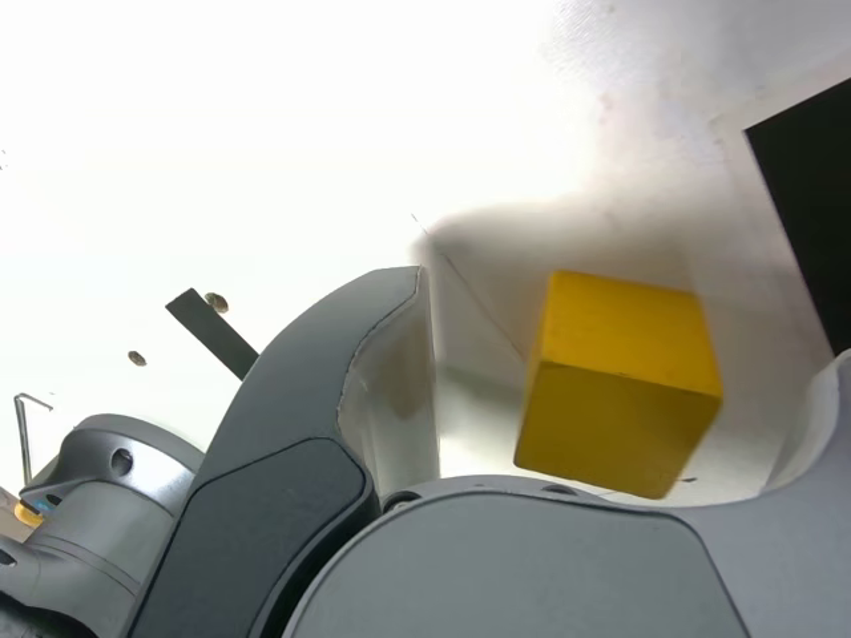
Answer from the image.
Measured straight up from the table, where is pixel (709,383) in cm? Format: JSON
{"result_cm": 3.6}
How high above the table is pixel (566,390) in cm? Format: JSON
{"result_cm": 4.0}
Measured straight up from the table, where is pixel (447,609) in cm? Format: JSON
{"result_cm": 10.8}
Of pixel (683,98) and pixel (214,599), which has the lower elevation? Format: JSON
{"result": "pixel (683,98)"}
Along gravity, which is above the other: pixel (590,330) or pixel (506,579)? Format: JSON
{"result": "pixel (506,579)"}
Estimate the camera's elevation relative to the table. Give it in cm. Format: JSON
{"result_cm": 13.2}
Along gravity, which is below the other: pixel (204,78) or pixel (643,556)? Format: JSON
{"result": "pixel (204,78)"}
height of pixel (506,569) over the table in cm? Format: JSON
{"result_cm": 10.3}
